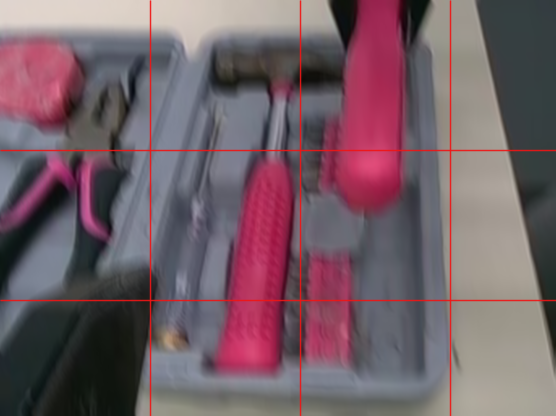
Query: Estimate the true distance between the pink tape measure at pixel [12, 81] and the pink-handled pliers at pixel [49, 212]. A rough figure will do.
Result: 9 cm
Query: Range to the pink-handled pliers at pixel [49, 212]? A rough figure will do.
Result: 29 cm
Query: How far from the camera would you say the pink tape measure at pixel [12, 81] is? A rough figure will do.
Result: 34 cm
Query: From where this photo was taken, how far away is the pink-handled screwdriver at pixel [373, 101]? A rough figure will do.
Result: 17 cm
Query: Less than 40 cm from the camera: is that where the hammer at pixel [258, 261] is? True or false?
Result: true
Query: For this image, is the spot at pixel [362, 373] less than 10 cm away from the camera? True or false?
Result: false
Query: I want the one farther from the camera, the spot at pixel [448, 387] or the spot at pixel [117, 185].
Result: the spot at pixel [117, 185]
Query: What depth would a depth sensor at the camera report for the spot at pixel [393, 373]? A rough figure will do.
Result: 23 cm
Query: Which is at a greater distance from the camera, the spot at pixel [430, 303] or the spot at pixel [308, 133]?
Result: the spot at pixel [308, 133]
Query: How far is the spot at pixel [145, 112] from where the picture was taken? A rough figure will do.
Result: 32 cm
